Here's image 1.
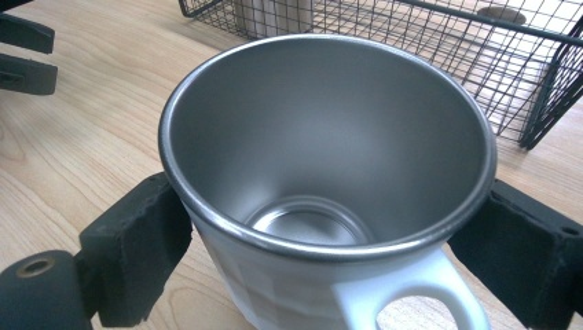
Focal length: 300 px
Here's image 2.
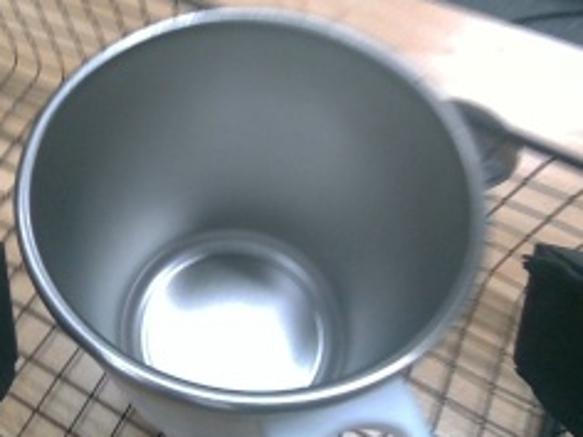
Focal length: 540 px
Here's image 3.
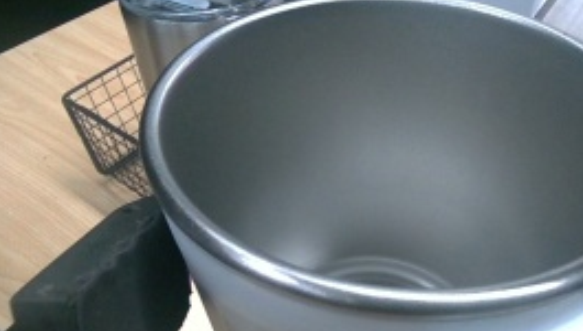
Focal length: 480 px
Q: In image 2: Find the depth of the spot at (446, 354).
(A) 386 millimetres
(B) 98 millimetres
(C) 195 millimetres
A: C
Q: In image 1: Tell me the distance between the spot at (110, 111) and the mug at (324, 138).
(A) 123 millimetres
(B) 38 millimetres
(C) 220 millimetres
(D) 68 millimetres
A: C
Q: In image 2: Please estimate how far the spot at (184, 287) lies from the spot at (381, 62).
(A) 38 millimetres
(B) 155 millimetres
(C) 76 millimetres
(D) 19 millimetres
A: C
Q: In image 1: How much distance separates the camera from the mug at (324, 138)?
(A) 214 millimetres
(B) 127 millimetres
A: B
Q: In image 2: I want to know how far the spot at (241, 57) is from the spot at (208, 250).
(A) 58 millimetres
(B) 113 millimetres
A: A
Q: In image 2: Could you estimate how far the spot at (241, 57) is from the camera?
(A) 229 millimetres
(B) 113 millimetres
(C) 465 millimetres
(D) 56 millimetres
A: B
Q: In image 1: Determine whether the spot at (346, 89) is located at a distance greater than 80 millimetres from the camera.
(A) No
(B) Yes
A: B
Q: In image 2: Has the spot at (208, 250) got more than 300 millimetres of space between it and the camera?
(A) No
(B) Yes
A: A
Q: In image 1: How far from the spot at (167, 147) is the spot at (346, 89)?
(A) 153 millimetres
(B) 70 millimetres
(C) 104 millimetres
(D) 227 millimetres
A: B
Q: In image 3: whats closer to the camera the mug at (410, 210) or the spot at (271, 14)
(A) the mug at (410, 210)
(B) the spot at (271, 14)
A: B
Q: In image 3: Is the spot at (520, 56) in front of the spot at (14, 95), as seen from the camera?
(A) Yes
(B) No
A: A
